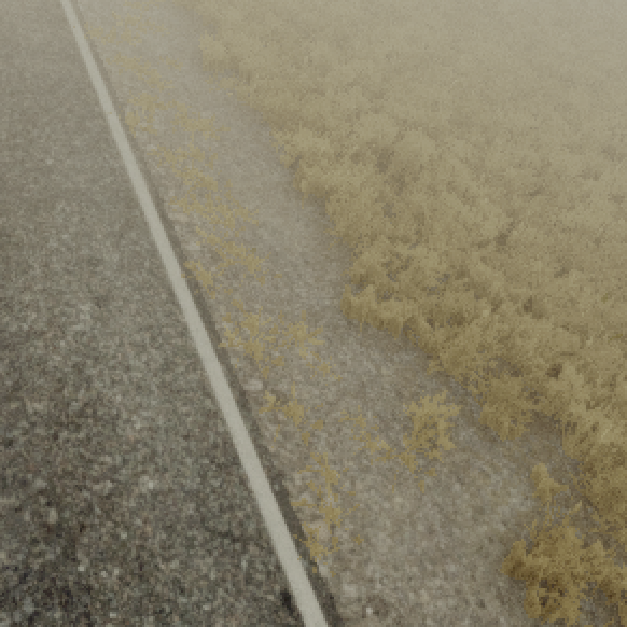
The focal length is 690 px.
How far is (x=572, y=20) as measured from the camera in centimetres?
1736

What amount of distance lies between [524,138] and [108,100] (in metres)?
6.78

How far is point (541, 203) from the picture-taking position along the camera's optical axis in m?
10.3

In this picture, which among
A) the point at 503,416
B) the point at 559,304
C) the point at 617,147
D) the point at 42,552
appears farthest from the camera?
the point at 617,147

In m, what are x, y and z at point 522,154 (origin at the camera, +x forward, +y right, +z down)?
(11.40, 3.45, -2.71)

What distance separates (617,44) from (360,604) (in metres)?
15.9

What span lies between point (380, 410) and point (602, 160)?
7653mm

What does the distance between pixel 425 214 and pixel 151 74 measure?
483 cm

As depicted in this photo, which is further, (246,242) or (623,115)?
(623,115)

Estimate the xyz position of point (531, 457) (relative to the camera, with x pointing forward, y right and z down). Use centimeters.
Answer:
(750, 216, 136)

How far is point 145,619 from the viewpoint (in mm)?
5200

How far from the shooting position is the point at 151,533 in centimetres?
560

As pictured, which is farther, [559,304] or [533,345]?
[559,304]

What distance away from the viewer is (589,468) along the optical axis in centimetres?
757

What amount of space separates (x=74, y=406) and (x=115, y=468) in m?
0.68

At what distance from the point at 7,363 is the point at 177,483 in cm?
184

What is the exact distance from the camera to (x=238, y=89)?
1046 centimetres

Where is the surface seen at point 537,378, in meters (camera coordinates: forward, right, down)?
(8.25, 2.50, 0.64)

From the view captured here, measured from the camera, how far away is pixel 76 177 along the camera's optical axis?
8.03m

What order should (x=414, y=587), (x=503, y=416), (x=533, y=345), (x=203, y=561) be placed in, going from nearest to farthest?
1. (x=203, y=561)
2. (x=414, y=587)
3. (x=503, y=416)
4. (x=533, y=345)

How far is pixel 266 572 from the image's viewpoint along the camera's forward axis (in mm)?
5735

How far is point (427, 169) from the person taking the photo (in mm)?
10675

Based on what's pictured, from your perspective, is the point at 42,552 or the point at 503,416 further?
the point at 503,416
